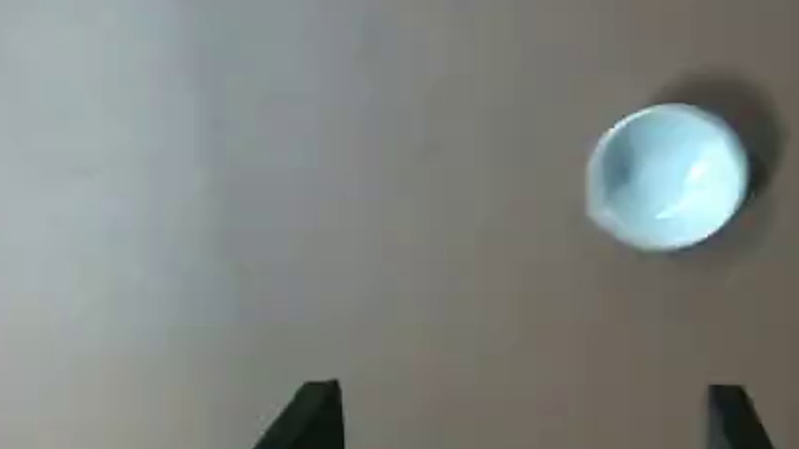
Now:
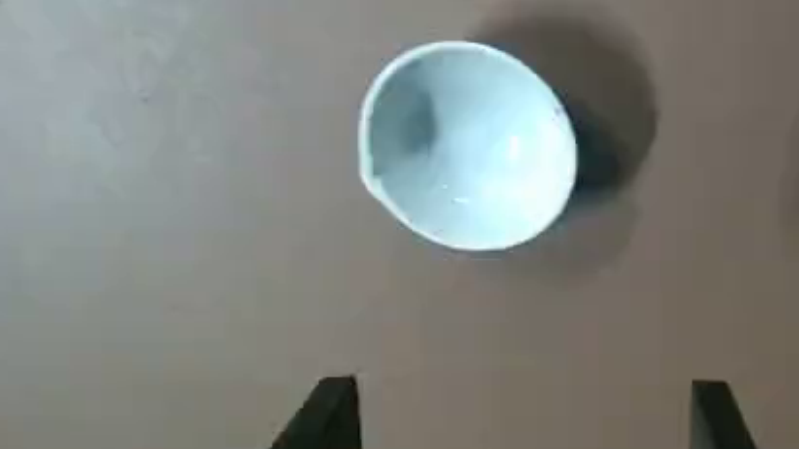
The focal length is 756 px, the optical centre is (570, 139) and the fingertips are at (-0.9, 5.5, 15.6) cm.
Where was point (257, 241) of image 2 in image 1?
[499, 267]
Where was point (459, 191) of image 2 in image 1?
[660, 208]
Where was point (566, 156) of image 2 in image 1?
[737, 177]
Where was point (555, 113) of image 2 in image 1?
[732, 148]
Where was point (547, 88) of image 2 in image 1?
[727, 129]
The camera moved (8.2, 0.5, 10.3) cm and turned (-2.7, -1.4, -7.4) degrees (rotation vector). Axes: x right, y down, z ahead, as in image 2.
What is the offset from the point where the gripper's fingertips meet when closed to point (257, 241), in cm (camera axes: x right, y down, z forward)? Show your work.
Match in image 1: (499, 267)
Lens distortion: small
With the camera's turn undone = (499, 267) rotated by (2.7, 1.4, 7.4) degrees = (504, 222)
Disparity in x = 504 − 257 = 247 px
Pixels from centre = 504 − 570 = -66 px
Depth = (focal length × move right − pixels from centre × move ahead) ÷ disparity = (756 × 8.2 − (-66) × 10.3) ÷ 247 = (6199.2 − (-679.8)) ÷ 247 = 6879 ÷ 247 = 27.9 cm
Right of the camera = (x − centre x) × depth ÷ focal length = (257 − 570) × 27.9 ÷ 756 = -11.6 cm
Down from the camera = (y − centre y) × depth ÷ focal length = (241 − 139) × 27.9 ÷ 756 = 3.8 cm
From the fingertips = (right, down, depth) − fingertips = (-11.6, 3.8, 27.9) − (-0.9, 5.5, 15.6) = (-10.7, -1.7, 12.3) cm
Is that point where the fingertips would close? no
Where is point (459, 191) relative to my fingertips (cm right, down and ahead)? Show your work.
Match in image 1: (660, 208)
Lens distortion: small
With the camera's turn undone = (660, 208) rotated by (2.7, 1.4, 7.4) degrees = (671, 185)
Disparity in x = 671 − 459 = 212 px
Pixels from centre = 671 − 570 = 101 px
Depth = (focal length × move right − pixels from centre × move ahead) ÷ disparity = (756 × 8.2 − 101 × 10.3) ÷ 212 = (6199.2 − 1040.3) ÷ 212 = 5158.9 ÷ 212 = 24.3 cm
Right of the camera = (x − centre x) × depth ÷ focal length = (459 − 570) × 24.3 ÷ 756 = -3.6 cm
Down from the camera = (y − centre y) × depth ÷ focal length = (191 − 139) × 24.3 ÷ 756 = 1.7 cm
From the fingertips = (right, down, depth) − fingertips = (-3.6, 1.7, 24.3) − (-0.9, 5.5, 15.6) = (-2.7, -3.8, 8.7) cm
Is that point where the fingertips would close? no
